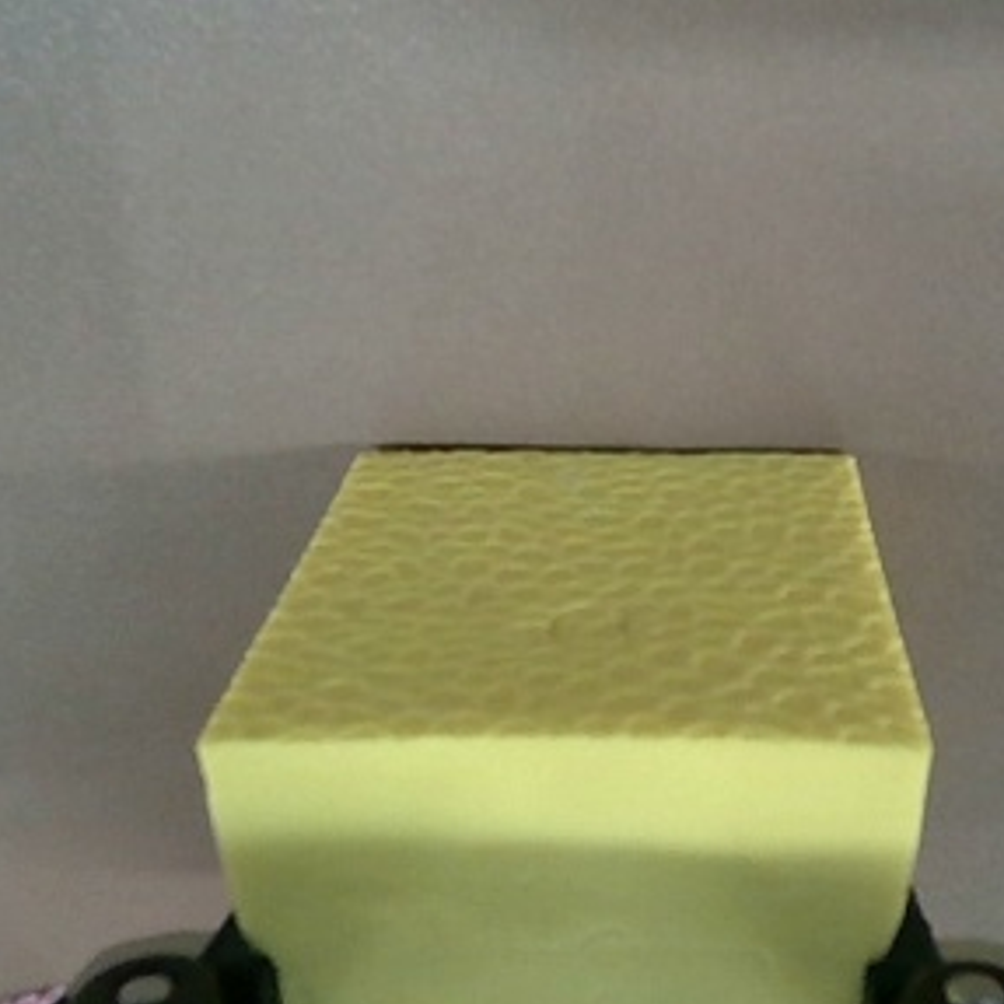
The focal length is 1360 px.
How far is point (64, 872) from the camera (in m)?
0.20
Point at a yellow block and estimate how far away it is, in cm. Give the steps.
Location: (571, 753)
Edge pixels: (218, 839), (914, 839)
Size in the image = 914 - 218 = 696 px
Physical size ~ 5.9 cm
Depth = focal length * physical size / size in the image = 1360 * 5.9 / 696 = 11.5 cm
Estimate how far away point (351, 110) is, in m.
0.15
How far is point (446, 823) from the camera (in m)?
0.11
